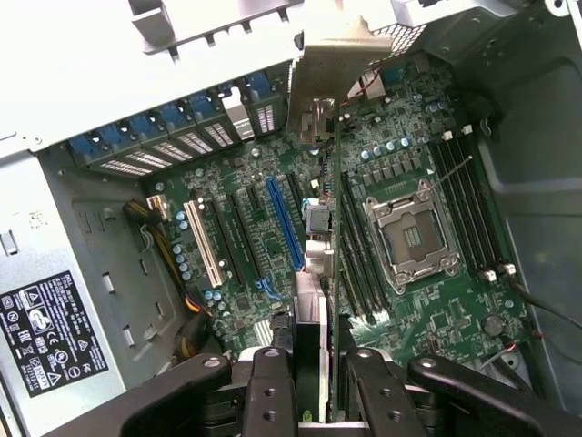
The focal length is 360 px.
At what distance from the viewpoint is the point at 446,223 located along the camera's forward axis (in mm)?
360

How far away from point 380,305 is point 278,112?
21.2 cm

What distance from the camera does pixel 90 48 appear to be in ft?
1.200

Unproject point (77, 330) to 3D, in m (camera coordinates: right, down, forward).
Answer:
(-0.127, 0.064, 0.212)

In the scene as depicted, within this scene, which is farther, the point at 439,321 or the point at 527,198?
the point at 439,321

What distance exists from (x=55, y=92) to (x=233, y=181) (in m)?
0.209

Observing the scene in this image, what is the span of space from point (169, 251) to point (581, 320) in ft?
1.217

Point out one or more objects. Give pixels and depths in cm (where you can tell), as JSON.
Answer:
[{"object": "gpu", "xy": [333, 228]}, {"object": "CPU socket", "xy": [406, 237], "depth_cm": 35.8}]

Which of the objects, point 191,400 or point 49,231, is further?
point 49,231

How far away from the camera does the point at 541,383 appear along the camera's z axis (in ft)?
1.254

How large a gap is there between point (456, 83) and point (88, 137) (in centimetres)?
33.3

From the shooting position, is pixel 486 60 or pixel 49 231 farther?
pixel 486 60

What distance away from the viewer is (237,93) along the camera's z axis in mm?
245

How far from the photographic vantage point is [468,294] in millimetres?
364

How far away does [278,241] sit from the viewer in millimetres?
358

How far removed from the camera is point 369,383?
9.1cm

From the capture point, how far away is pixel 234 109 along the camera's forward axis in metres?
0.249

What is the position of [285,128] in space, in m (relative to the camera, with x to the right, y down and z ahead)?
(-0.005, -0.093, 0.354)
